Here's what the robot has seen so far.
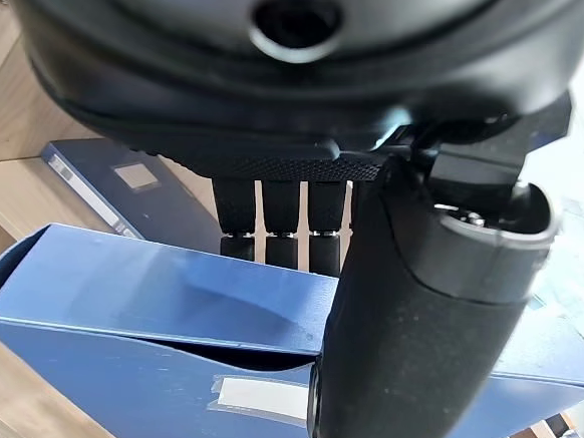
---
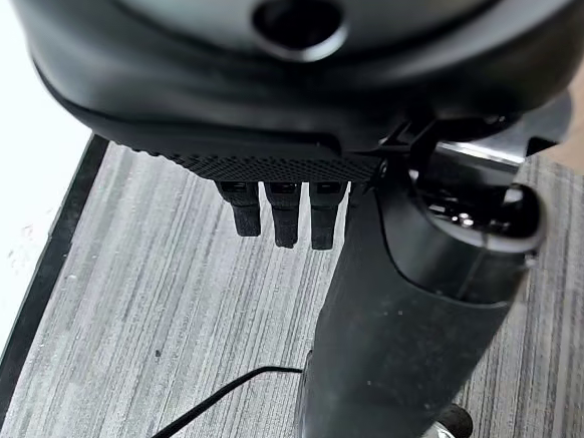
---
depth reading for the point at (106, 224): 0.592 metres
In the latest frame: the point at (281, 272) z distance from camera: 0.529 metres
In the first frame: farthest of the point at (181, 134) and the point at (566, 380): the point at (566, 380)
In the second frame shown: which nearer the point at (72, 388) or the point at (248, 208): the point at (248, 208)
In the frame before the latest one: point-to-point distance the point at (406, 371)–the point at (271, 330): 0.051 metres
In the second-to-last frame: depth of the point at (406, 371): 0.067 metres
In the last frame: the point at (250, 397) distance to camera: 0.492 metres
